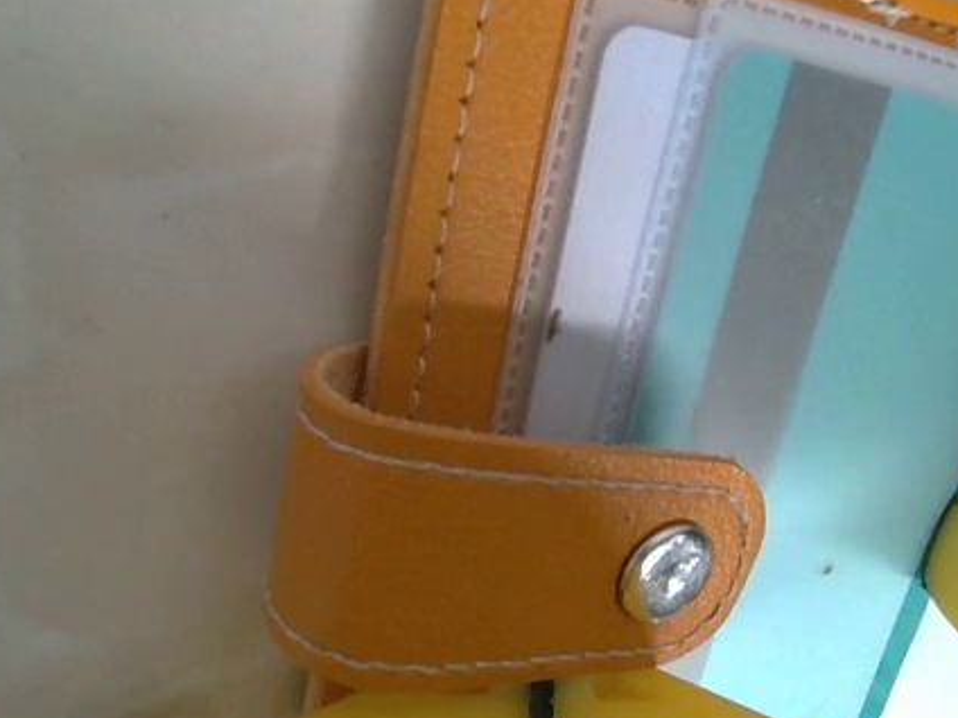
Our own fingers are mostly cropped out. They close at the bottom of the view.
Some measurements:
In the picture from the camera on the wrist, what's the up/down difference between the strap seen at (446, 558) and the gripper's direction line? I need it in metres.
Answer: up by 0.029
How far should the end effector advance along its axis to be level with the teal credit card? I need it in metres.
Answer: 0.018
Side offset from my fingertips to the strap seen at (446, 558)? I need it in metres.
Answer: left by 0.007
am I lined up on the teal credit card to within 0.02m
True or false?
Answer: False.
